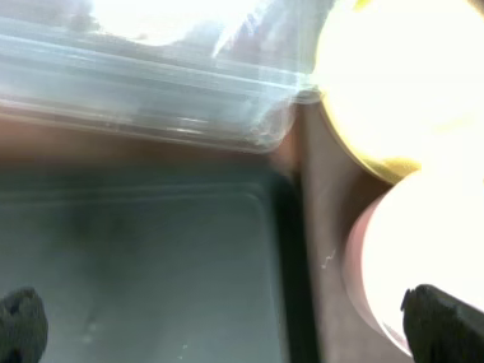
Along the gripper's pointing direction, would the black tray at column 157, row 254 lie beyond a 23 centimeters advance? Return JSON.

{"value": false}

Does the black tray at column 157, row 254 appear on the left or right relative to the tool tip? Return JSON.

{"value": "left"}

